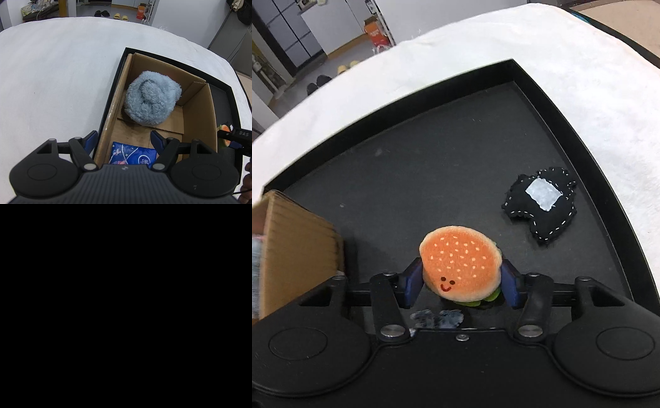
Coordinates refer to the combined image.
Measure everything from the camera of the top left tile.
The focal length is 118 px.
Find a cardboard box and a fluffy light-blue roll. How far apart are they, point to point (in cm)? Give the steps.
Cardboard box: at (211, 113), depth ≈ 14.3 cm
Fluffy light-blue roll: at (151, 100), depth ≈ 15.0 cm
Difference in the image plane ≈ 9.8 cm
Depth difference = 15.0 - 14.3 = 0.7 cm
Distance = √(difference in the image plane² + depth difference²) = √(9.8² + 0.7²) = 9.8 cm
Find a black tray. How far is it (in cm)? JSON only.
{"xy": [220, 97], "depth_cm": 29.5}
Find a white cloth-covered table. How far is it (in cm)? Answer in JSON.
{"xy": [55, 70], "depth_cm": 25.0}
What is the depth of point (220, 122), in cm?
24.9
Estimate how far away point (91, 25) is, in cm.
40.2
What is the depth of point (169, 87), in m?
0.152
